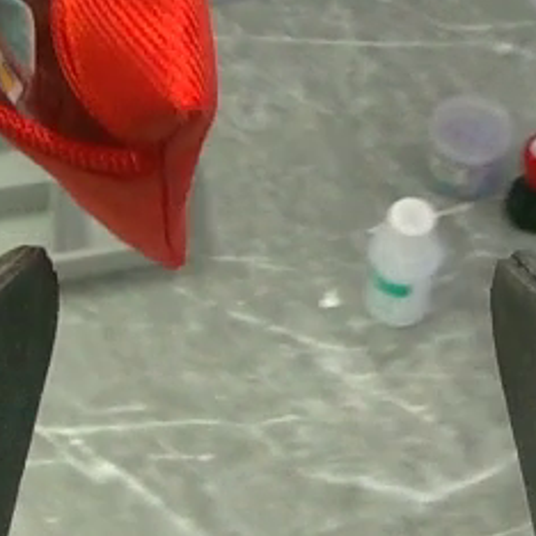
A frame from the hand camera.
What's the grasp width for the white bottle at (406, 255), in cm? A rough figure will do.
Answer: 4
Distance of the white bottle at (406, 255) from the lens, in cm? A rough figure will do.
Answer: 55
Camera distance of the pouch at (124, 90), in cm? A rough figure will do.
Answer: 12
